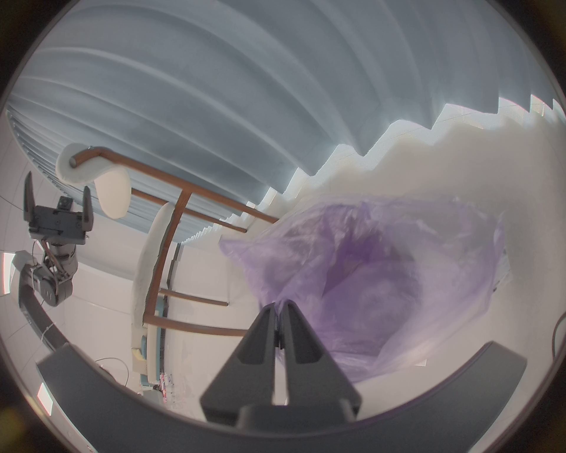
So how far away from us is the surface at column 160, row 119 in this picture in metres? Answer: about 0.337 m
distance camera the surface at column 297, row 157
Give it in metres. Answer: about 0.475 m
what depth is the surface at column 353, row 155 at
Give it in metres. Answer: about 0.481 m
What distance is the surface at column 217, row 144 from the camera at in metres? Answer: about 0.460 m
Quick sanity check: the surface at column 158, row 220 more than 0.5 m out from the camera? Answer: nope
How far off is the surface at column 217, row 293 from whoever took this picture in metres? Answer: about 0.931 m
